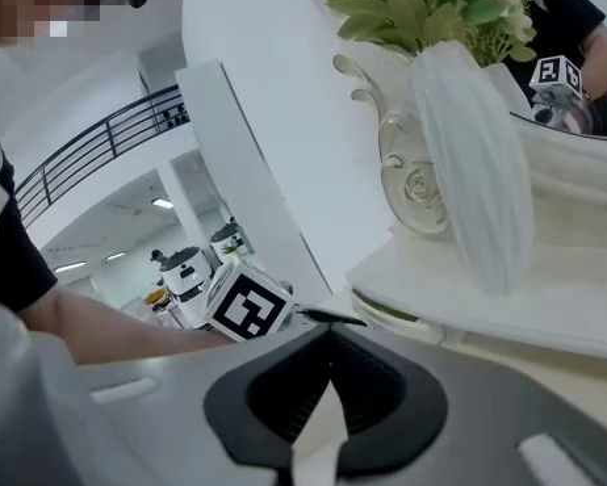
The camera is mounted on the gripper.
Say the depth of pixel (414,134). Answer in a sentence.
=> The camera sees pixel (414,134) at a depth of 202 mm.
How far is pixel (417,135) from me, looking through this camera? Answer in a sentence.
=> In this image, the depth of pixel (417,135) is roughly 199 mm.
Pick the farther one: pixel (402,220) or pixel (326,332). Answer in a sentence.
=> Out of pixel (402,220) and pixel (326,332), the one further from the camera is pixel (402,220).
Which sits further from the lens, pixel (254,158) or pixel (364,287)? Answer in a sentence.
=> Seen from the camera, of pixel (364,287) and pixel (254,158) the further one is pixel (254,158).
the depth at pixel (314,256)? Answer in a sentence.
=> The distance between the camera and pixel (314,256) comes out to 1069 mm.
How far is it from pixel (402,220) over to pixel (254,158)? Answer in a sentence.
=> Pixel (254,158) lies at a distance from pixel (402,220) of about 871 mm.
